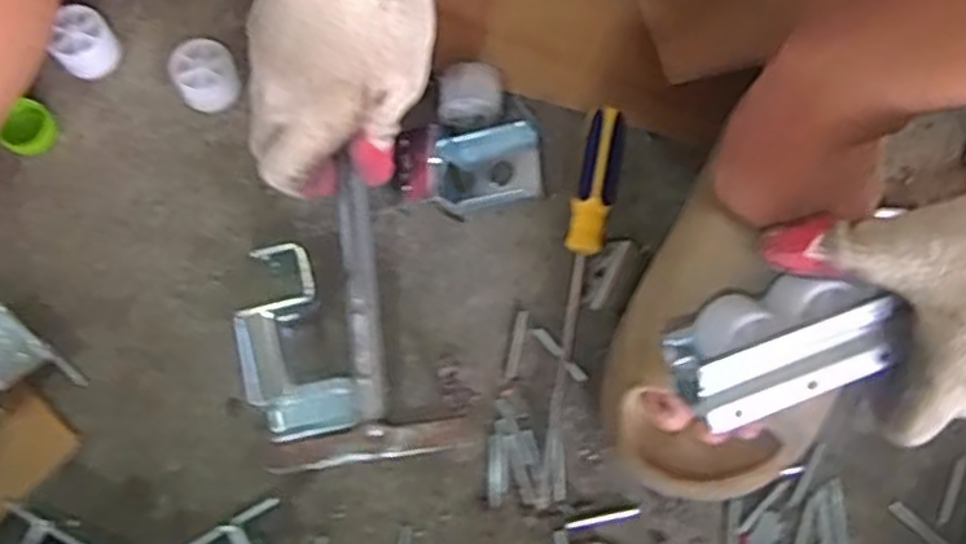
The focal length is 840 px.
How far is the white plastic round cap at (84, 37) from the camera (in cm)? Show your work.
Opposite edges: (84, 4), (84, 80)
Actual size across the line of sight: about 4.4 cm
Size in the image = 80 - 4 = 76 px
Depth = focal length * actual size / size in the image = 840 * 4.4 / 76 = 48.6 cm
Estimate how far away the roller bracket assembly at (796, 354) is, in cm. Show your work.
Opposite edges: (674, 388), (901, 298)
Actual size across the line of sight: about 11.2 cm
Size in the image = sqrt((901 - 674)^2 + (388 - 298)^2) = 244 px
Depth = focal length * actual size / size in the image = 840 * 11.2 / 244 = 38.6 cm
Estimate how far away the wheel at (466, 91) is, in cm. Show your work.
Opposite edges: (469, 62), (469, 127)
Actual size across the line of sight: about 3.8 cm
Size in the image = 127 - 62 = 65 px
Depth = focal length * actual size / size in the image = 840 * 3.8 / 65 = 49.1 cm
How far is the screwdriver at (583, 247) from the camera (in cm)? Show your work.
Opposite edges: (619, 112), (548, 429)
Actual size across the line of sight: about 18.1 cm
Size in the image = sqrt((619 - 548)^2 + (429 - 112)^2) = 325 px
Depth = focal length * actual size / size in the image = 840 * 18.1 / 325 = 46.8 cm
